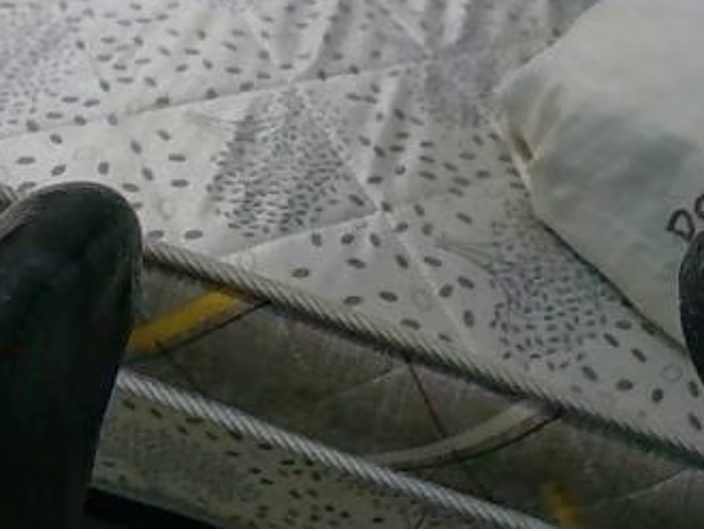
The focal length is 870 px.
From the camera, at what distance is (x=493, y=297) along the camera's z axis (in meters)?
0.416

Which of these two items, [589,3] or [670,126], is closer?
[670,126]

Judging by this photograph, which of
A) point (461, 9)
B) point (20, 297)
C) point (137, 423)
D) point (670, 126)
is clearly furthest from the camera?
point (461, 9)

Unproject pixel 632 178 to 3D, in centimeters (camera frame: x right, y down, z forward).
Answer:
(12.8, -4.0, 39.1)

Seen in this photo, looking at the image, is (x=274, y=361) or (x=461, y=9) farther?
(x=461, y=9)

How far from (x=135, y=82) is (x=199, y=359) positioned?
0.510ft

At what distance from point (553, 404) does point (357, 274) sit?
0.106 metres

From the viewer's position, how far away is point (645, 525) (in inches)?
15.96

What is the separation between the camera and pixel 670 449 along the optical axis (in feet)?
1.279

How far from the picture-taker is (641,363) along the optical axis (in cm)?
41.1

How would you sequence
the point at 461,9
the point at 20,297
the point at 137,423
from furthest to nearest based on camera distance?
the point at 461,9 > the point at 137,423 > the point at 20,297

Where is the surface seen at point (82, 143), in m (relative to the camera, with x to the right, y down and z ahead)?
(-0.132, -0.059, 0.420)

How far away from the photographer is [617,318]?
0.423 metres

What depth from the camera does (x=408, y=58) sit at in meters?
0.513

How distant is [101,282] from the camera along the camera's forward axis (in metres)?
0.088

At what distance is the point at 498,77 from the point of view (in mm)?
522

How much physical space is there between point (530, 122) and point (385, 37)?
135 mm

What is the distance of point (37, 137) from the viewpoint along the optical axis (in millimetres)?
417

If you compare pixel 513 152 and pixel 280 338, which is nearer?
pixel 280 338

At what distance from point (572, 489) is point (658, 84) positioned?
0.188 m

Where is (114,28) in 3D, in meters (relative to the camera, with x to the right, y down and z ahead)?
(-0.134, -0.132, 0.476)

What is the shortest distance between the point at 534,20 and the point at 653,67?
0.198 metres

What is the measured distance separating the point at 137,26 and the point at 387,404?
25.4 cm
